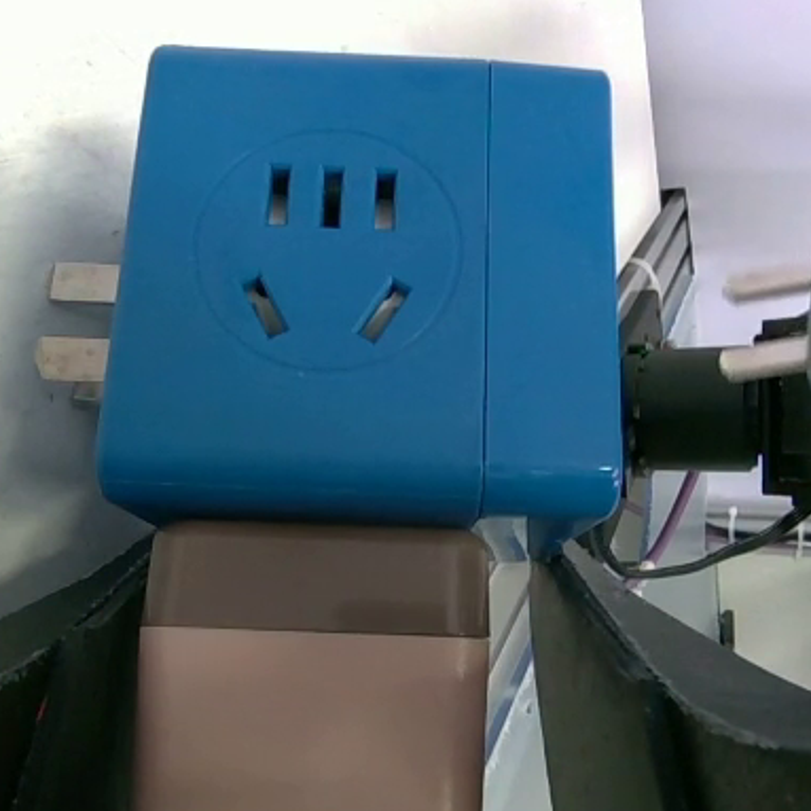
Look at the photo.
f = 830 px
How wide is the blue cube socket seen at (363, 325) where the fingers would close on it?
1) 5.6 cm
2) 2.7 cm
1) 5.6 cm
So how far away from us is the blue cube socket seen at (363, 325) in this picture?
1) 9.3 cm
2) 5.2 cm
1) 9.3 cm
